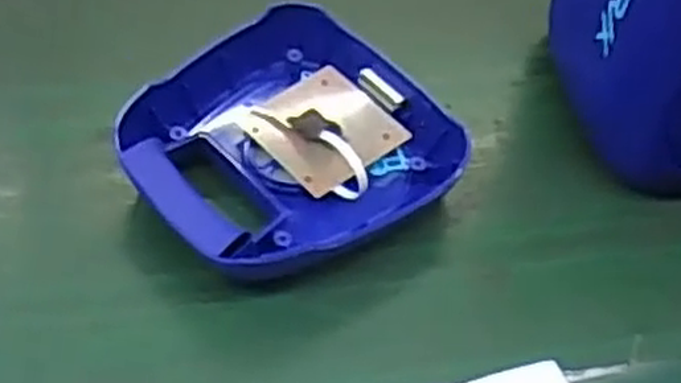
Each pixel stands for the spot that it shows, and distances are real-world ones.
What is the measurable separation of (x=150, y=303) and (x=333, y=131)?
0.483 feet

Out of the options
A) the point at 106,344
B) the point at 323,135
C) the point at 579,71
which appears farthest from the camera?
the point at 579,71

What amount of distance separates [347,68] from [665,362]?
26.5cm

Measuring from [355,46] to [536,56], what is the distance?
5.65 inches

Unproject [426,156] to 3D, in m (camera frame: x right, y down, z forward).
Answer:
(0.052, -0.021, 0.590)

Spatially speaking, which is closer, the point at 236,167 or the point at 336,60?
the point at 236,167

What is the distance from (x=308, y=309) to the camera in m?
0.521

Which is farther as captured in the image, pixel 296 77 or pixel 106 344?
pixel 296 77

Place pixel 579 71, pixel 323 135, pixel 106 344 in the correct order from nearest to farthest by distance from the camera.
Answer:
pixel 106 344 < pixel 323 135 < pixel 579 71

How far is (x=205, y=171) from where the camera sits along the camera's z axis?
584 mm

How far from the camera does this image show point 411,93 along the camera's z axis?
23.92 inches

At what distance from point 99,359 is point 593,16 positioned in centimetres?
35.3

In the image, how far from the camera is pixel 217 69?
1.997 ft

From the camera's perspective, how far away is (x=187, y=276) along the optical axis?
20.66 inches

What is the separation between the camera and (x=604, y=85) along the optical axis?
59.2cm

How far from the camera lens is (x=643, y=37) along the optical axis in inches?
21.84

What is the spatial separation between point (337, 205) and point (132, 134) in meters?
0.126

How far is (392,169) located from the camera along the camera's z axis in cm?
58.9

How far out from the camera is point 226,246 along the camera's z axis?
505mm

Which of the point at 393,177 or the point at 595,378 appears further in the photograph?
the point at 393,177

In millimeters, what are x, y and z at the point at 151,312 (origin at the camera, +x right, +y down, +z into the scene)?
(-103, 66, 513)

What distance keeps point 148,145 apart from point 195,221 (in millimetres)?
59

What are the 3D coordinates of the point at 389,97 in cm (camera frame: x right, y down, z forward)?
(3.1, -6.0, 61.1)
